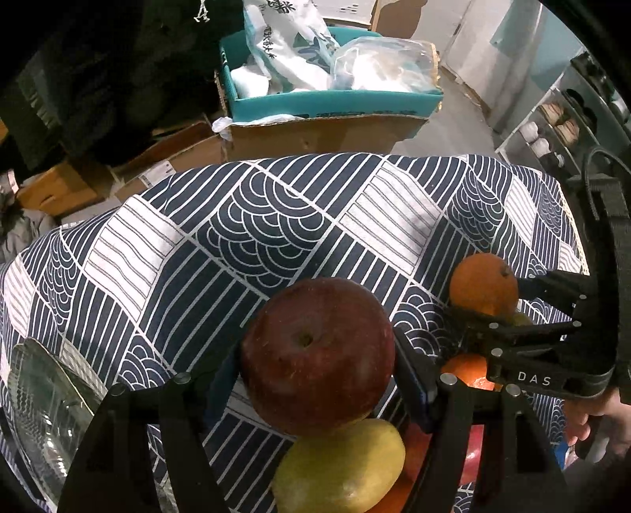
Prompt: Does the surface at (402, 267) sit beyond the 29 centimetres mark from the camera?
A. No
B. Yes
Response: A. No

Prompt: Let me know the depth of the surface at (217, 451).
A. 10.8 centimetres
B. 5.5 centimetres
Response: A. 10.8 centimetres

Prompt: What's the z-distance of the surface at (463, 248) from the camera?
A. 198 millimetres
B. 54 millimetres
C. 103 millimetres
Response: A. 198 millimetres

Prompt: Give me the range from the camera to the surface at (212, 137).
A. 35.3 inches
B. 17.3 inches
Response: B. 17.3 inches

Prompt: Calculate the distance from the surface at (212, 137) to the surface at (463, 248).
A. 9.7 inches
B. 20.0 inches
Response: B. 20.0 inches

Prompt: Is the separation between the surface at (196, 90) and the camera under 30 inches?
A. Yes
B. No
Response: A. Yes

